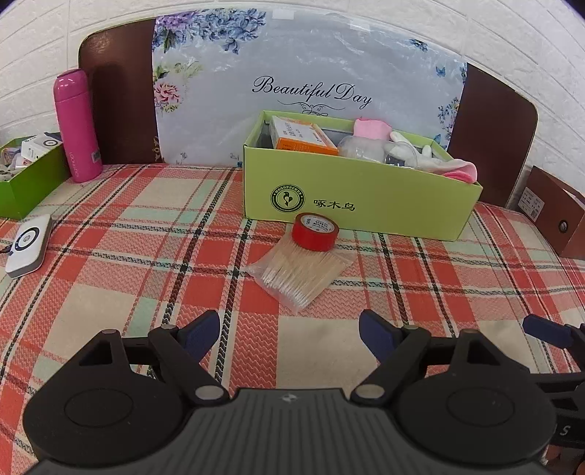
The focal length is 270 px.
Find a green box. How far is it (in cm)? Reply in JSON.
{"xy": [391, 200], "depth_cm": 28.0}
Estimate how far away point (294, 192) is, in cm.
28.0
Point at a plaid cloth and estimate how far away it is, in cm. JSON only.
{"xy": [149, 246], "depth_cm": 25.8}
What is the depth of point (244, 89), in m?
0.342
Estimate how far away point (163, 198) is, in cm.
32.4
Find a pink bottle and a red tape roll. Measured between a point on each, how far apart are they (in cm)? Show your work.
Pink bottle: pixel (88, 147), depth ≈ 34.1 cm
Red tape roll: pixel (313, 231), depth ≈ 26.4 cm
Difference in the image plane ≈ 39.1 cm
Depth difference = 34.1 - 26.4 = 7.7 cm
Total distance = √(difference in the image plane² + depth difference²) = √(39.1² + 7.7²) = 39.9 cm
